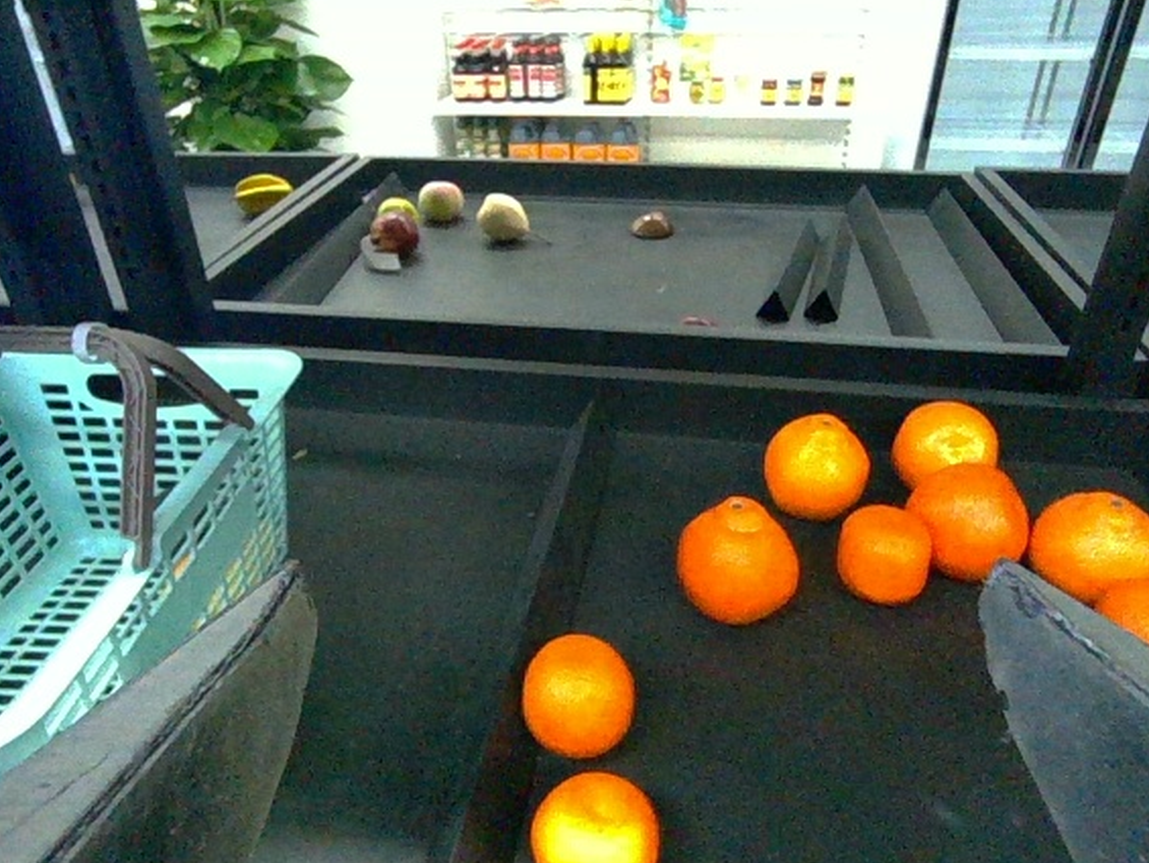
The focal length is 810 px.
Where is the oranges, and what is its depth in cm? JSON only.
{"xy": [737, 558], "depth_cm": 62.9}
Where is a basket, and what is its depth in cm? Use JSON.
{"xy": [35, 515], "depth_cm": 72.2}
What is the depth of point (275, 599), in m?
0.090
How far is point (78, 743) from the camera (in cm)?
7.0
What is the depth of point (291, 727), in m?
0.094
